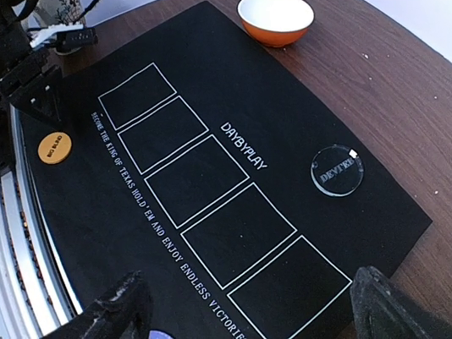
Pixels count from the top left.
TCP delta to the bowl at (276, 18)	Right by 4.7 centimetres, up by 8.6 centimetres and forward by 43.6 centimetres.
